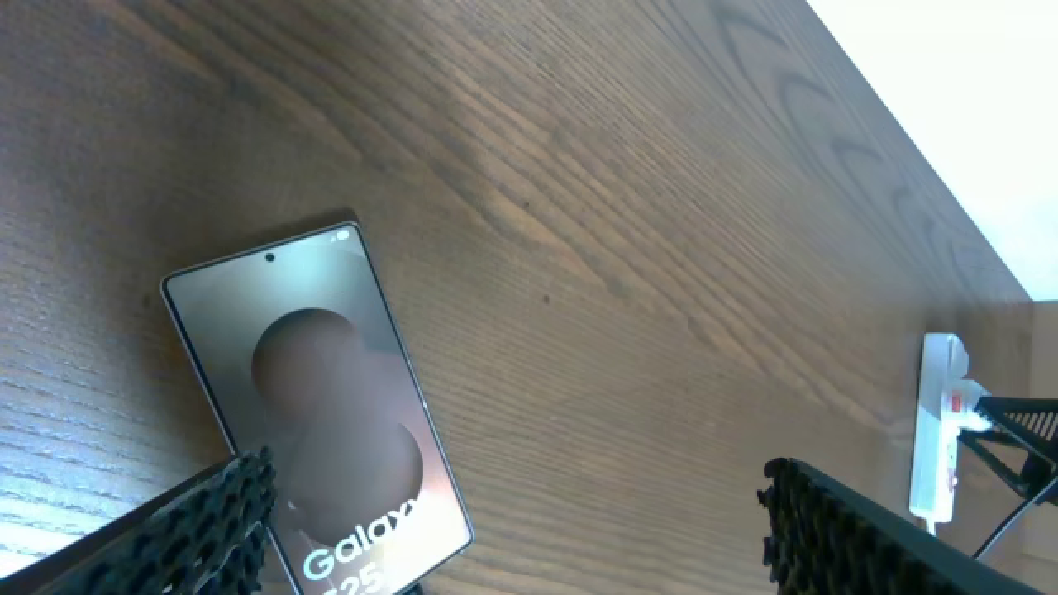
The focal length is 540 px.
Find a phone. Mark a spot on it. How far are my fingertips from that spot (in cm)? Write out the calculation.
Where the fingertips would meet: at (527, 488), depth ≈ 9.5 cm
Phone: at (276, 308), depth ≈ 21.2 cm
Ahead = object depth − fingertip depth = 21.2 − 9.5 = 11.7 cm
Right of the fingertips ≈ -10.1 cm
Down from the fingertips ≈ -3.0 cm
Total distance = √(ahead² + right² + down²) = √(11.7² + (-10.1)² + (-3.0)²) = 15.7 cm
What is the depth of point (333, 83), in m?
0.24
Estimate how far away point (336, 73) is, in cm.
24.1
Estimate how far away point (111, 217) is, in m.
0.19
